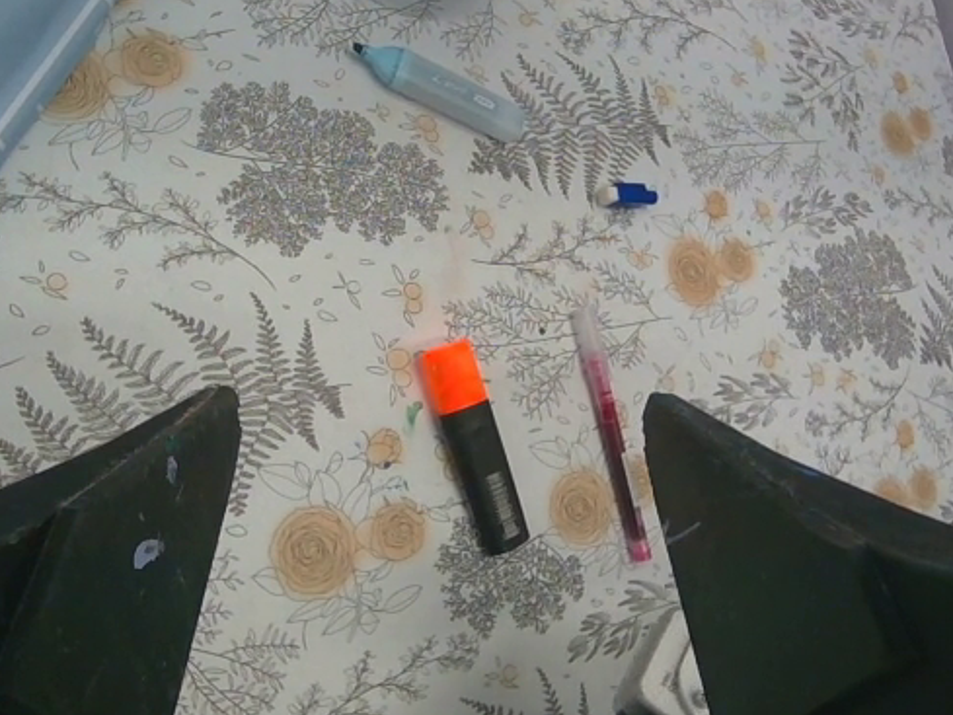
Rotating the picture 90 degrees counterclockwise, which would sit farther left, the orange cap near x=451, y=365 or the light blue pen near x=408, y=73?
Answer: the light blue pen
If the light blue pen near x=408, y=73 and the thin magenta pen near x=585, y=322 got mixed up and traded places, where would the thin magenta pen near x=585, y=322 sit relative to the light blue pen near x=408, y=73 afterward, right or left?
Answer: left
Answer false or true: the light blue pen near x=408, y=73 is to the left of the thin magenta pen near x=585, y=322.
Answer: true
